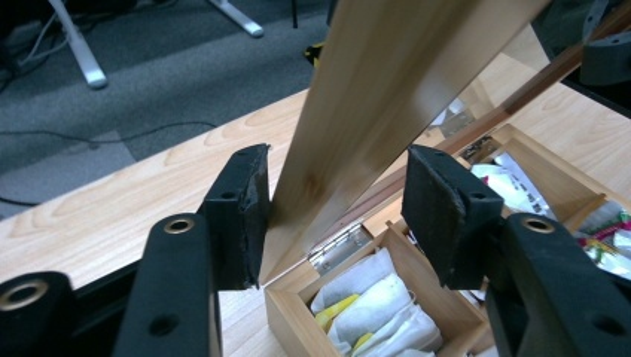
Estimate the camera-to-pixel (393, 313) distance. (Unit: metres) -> Roughly 0.19 meters.
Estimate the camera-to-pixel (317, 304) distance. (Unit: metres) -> Roughly 0.18 meters.
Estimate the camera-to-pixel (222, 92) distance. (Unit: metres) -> Roughly 1.38 meters.
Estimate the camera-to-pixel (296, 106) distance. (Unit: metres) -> Roughly 0.36 meters.
